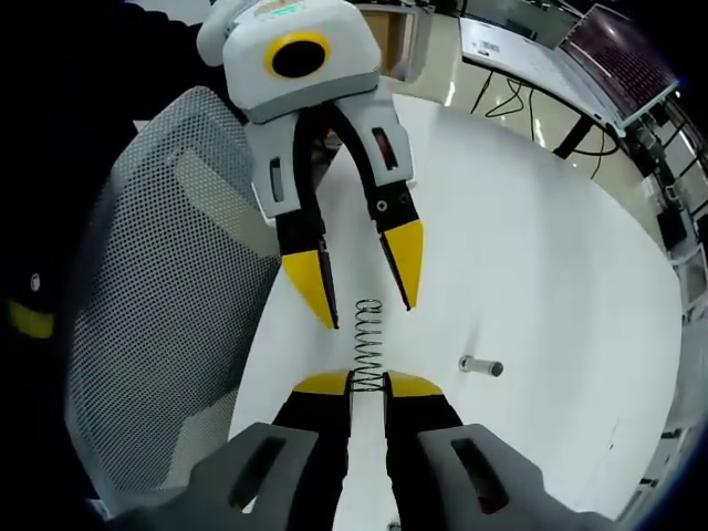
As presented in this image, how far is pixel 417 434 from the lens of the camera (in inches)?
2.21

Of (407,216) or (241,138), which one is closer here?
(407,216)

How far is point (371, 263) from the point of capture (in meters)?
0.224

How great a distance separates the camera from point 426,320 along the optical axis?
20.7 centimetres

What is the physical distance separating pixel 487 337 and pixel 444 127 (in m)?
0.291

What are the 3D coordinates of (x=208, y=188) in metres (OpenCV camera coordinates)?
(-0.129, -0.068, 0.156)

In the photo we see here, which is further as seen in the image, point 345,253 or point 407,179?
point 345,253

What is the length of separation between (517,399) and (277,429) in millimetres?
239

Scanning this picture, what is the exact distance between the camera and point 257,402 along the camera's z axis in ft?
0.603

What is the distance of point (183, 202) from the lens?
0.140 meters

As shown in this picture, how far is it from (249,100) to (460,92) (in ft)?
7.006

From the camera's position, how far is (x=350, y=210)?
0.242 m

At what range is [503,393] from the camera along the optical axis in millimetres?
181

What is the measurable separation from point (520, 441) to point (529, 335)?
0.411 ft

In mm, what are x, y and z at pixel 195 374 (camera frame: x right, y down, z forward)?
(-168, 105, 173)

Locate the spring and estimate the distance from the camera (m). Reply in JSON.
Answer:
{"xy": [367, 337], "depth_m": 0.203}

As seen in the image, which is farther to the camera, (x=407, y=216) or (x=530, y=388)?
(x=530, y=388)

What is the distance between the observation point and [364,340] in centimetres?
20.2
